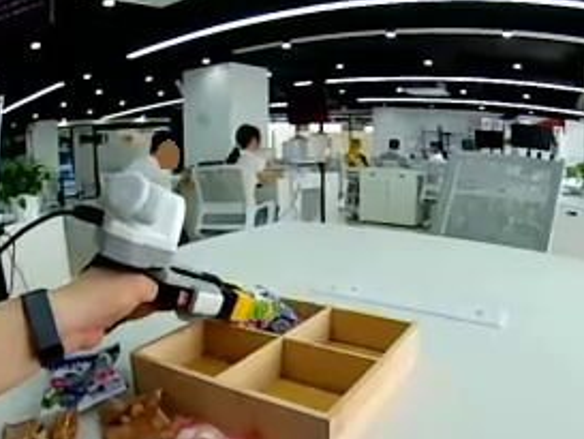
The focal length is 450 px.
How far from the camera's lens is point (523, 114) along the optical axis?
5.57 metres

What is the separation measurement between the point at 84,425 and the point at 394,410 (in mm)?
271

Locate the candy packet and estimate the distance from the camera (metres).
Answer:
(257, 311), 0.449 metres

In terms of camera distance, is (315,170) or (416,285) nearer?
(416,285)

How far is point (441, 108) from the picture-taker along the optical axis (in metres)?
5.62

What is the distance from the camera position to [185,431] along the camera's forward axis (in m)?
0.29

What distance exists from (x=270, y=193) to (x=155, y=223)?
338.2cm

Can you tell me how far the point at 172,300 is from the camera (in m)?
0.39

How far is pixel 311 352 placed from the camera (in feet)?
1.27

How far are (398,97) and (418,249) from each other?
198.26 inches

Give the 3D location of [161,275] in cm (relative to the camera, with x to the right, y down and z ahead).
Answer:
(-11.1, 4.4, 37.1)

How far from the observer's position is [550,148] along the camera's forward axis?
5.14 m

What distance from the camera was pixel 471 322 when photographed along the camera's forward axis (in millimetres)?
557

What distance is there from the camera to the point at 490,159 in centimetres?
142.8

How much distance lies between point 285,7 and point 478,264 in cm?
425.9

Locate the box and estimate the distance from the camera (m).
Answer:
(270, 414), 0.293 m

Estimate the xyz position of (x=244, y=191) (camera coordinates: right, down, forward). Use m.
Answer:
(-0.357, -0.218, 3.450)

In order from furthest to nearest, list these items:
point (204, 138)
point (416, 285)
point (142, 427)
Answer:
1. point (204, 138)
2. point (416, 285)
3. point (142, 427)

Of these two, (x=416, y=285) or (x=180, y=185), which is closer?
(x=416, y=285)
